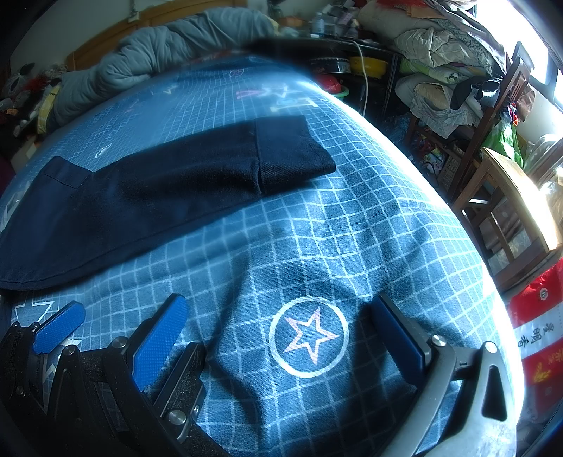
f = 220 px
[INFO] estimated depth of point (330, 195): 21.5 centimeters
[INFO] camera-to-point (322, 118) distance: 32.8 centimeters
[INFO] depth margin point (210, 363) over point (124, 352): 5.8 centimeters
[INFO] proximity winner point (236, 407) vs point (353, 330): point (236, 407)
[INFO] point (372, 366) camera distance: 11.6 centimeters
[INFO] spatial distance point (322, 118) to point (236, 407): 40.0 centimeters
